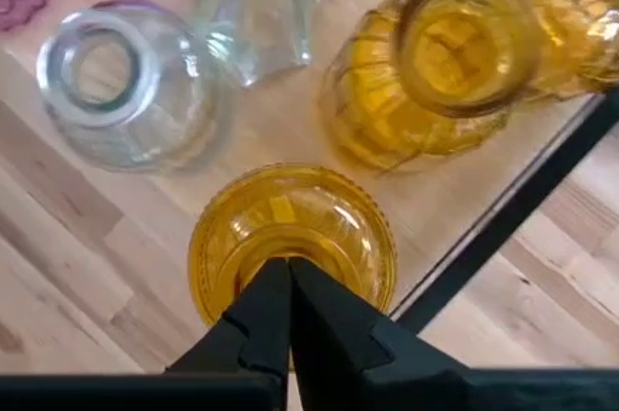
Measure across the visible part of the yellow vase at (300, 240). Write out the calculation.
Physical span: about 5.5 cm
Endpoints: (191, 249), (389, 233)
Apparent span = sqrt((389 - 191)^2 + (249 - 233)^2) = 199 px
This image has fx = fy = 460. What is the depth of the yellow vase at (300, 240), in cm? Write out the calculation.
Distance = focal length * physical span / apparent span = 460 * 5.5 / 199 = 12.7 cm
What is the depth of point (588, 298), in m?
0.356
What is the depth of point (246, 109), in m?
0.228
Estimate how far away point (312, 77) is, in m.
0.225
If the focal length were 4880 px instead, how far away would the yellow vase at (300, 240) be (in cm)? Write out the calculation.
Distance = focal length * physical span / apparent span = 4880 * 5.5 / 199 = 134.9 cm
